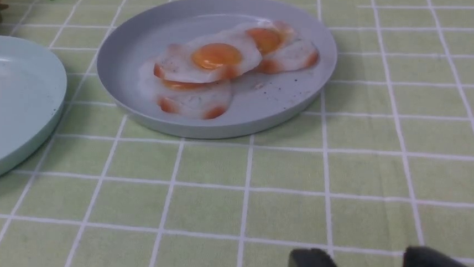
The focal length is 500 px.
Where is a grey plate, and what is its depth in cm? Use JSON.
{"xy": [187, 18], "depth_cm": 46.5}
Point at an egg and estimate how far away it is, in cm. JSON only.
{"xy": [189, 99], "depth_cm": 37.2}
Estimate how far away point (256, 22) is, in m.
0.45
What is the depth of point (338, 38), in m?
0.43
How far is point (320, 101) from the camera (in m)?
0.37
